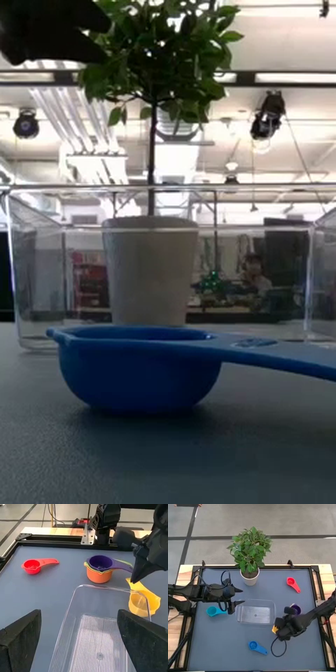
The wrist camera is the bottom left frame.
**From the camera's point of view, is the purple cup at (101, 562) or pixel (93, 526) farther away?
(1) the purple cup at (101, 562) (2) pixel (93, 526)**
2

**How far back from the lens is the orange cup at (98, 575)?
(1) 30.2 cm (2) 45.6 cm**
2

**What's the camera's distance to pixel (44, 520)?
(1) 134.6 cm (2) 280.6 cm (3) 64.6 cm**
2

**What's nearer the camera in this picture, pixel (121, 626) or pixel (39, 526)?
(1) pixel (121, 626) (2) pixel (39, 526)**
1

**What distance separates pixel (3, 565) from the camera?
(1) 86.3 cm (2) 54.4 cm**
2

